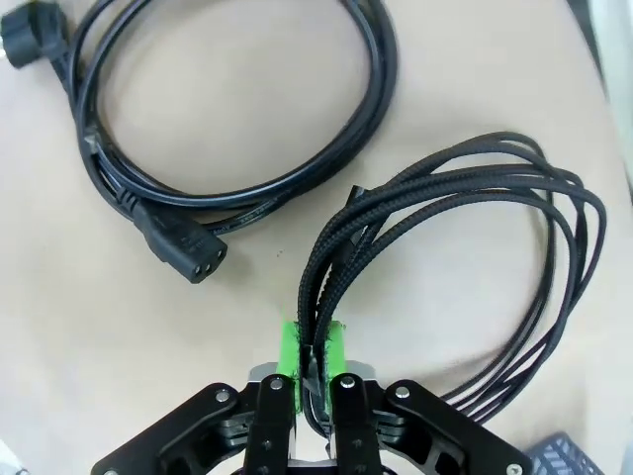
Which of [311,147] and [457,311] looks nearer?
[311,147]

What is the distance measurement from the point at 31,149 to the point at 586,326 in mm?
382

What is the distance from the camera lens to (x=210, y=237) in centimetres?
15.0

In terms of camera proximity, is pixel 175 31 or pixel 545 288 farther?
pixel 545 288

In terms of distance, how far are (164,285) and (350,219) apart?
0.369 ft

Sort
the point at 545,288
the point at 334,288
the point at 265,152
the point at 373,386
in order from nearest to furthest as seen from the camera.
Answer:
the point at 373,386 < the point at 334,288 < the point at 265,152 < the point at 545,288

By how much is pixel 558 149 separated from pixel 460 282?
98 mm

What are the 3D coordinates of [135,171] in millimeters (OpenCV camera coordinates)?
(-87, -36, 155)

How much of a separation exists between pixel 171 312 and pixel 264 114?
0.383ft

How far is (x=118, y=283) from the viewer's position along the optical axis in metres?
0.180

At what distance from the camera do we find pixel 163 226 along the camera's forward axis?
0.144 meters

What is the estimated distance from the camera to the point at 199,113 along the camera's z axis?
0.159 meters

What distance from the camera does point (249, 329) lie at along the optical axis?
19.0cm

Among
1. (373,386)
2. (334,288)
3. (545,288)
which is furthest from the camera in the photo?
(545,288)

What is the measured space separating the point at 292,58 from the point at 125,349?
190 millimetres

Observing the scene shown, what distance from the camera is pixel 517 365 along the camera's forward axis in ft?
0.663

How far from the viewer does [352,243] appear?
0.139 metres

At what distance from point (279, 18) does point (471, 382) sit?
235 millimetres

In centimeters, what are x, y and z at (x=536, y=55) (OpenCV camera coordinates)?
(12.3, -10.6, 15.3)

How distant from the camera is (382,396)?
105 mm

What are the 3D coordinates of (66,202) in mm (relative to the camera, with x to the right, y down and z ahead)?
(-142, -24, 167)

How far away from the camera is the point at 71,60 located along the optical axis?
0.436 feet

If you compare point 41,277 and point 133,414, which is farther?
point 133,414
